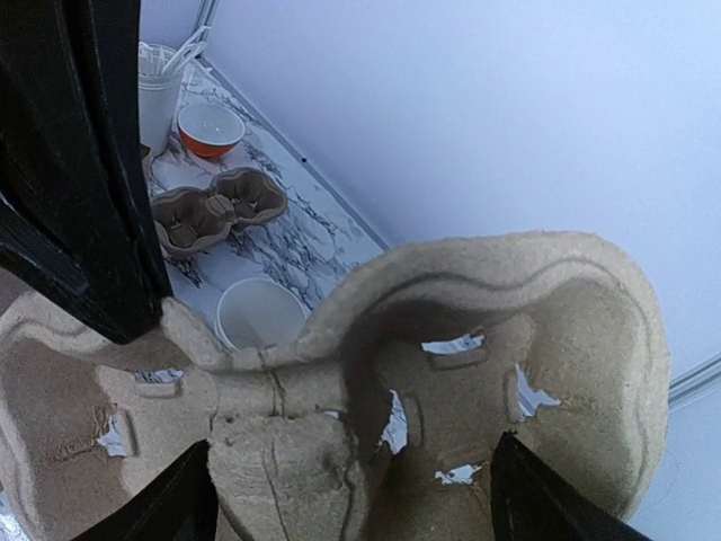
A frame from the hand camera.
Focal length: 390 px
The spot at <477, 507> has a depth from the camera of 0.102 m.
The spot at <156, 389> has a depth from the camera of 0.109 m.
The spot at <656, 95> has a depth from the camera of 0.363 m.
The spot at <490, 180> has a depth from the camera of 0.562 m.
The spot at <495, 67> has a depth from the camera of 0.485 m.
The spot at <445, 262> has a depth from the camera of 0.080 m.
